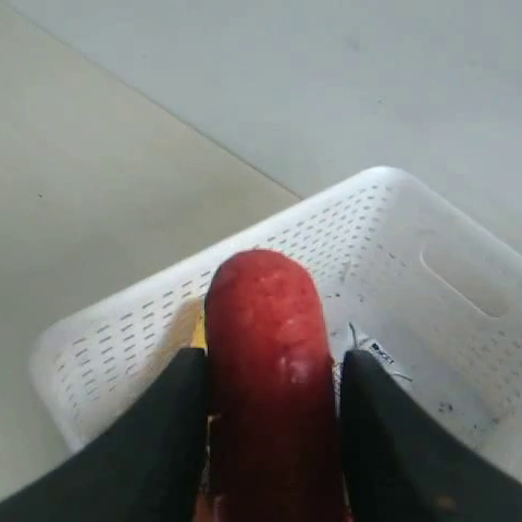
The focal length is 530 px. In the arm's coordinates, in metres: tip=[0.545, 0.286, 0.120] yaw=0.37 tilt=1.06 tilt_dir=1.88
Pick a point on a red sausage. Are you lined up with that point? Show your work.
Red sausage: at (272, 348)
Spot straight below the gripper: (278, 389)
Gap right in the picture ≈ -0.004 m
Gap up in the picture ≈ -0.003 m
Picture right, in the arm's axes = (cos(yaw), sin(yaw)) = (cos(0.37), sin(0.37)) = (0.932, 0.362)
Picture up, in the arm's axes = (-sin(yaw), cos(yaw)) = (-0.362, 0.932)
Move = gap right × picture right + gap up × picture up = -0.004 × (0.932, 0.362) + (-0.003) × (-0.362, 0.932) = (-0.003, -0.004) m
New position = tip + move = (0.545, 0.286) + (-0.003, -0.004) = (0.542, 0.282) m
Length of the move = √((-0.003)² + (-0.004)²) = 0.005 m
Lined up (within 0.02 m)? 0.005 < 0.02, so yes
